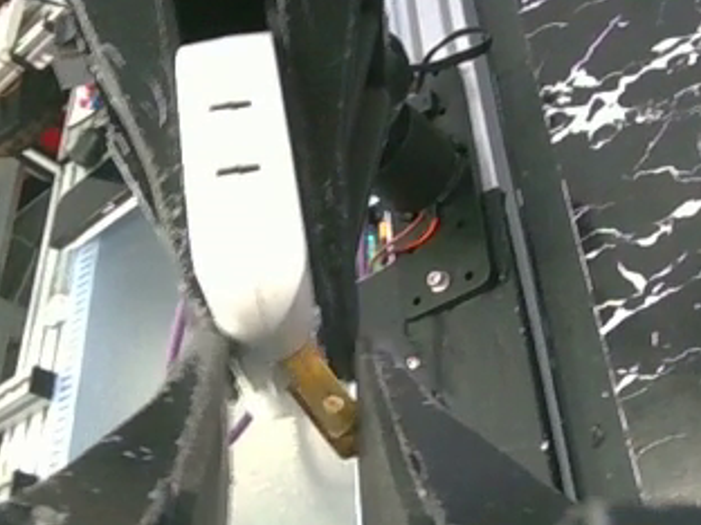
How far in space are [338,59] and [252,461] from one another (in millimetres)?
500

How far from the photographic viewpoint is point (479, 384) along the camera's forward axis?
20.24 inches

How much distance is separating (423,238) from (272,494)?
197 mm

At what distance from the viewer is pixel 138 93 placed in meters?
0.150

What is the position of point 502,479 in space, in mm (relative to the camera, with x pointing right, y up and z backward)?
(14, -20, -84)

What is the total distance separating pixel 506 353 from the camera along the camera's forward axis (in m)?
0.511

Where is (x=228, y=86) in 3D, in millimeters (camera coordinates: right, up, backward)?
(-20, 29, -144)

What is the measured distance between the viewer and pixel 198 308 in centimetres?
15.2

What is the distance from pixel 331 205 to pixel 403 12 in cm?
60.4

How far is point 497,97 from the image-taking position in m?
0.610

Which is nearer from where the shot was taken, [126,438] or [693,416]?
[126,438]

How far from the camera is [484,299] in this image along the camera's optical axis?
537 millimetres

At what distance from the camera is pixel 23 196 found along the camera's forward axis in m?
2.922

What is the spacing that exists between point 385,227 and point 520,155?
105mm

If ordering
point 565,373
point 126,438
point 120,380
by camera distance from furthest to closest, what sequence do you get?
point 120,380, point 565,373, point 126,438

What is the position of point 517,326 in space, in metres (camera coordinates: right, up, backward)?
(0.096, -0.036, -0.513)

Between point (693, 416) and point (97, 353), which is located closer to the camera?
point (693, 416)

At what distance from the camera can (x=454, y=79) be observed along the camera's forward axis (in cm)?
63.2

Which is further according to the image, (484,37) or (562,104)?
(484,37)

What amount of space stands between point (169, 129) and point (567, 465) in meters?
0.367

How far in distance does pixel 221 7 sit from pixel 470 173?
1.338ft

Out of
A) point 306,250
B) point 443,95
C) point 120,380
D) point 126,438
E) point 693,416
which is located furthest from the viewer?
point 120,380

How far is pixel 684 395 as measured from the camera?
433 mm
